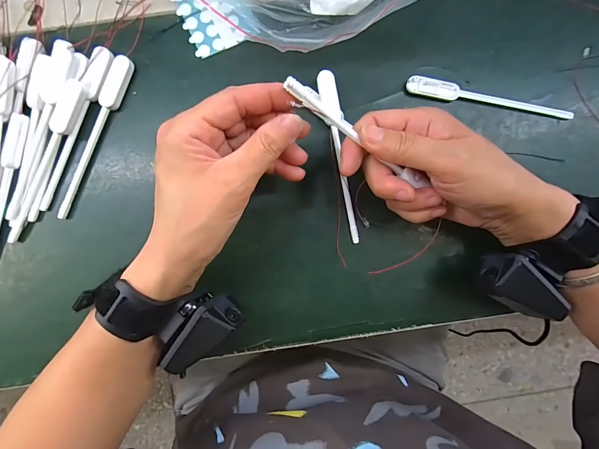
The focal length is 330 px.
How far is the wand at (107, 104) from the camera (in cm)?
27.8
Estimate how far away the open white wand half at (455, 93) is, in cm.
28.4
